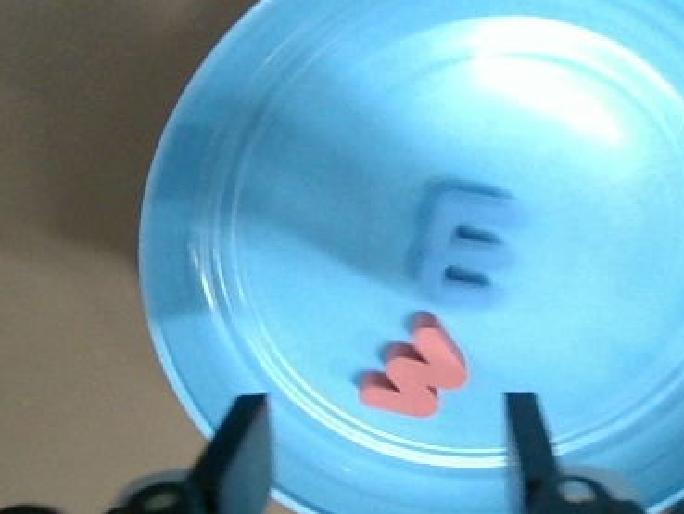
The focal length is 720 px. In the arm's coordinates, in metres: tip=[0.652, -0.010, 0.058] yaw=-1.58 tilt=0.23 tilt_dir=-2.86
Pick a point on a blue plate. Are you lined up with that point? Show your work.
Blue plate: pixel (534, 127)
Going straight down, the gripper lands at: (383, 298)
Gap right in the image ~ 0.045 m
Gap up in the image ~ 0.052 m
Image right, in the arm's axes = (cos(yaw), sin(yaw)) = (cos(-1.58), sin(-1.58)) = (-0.009, -1.000)
Image up, in the arm's axes = (-sin(yaw), cos(yaw)) = (1.000, -0.009)
Move = gap right * image right + gap up * image up = 0.045 * (-0.009, -1.000) + 0.052 * (1.000, -0.009) = (0.052, -0.045) m
Target = tip + move = (0.652, -0.010) + (0.052, -0.045) = (0.704, -0.055) m
Length of the move = sqrt(0.052**2 + (-0.045)**2) = 0.069 m
Lined up (within 0.02 m)? 0.069 >= 0.02, so no
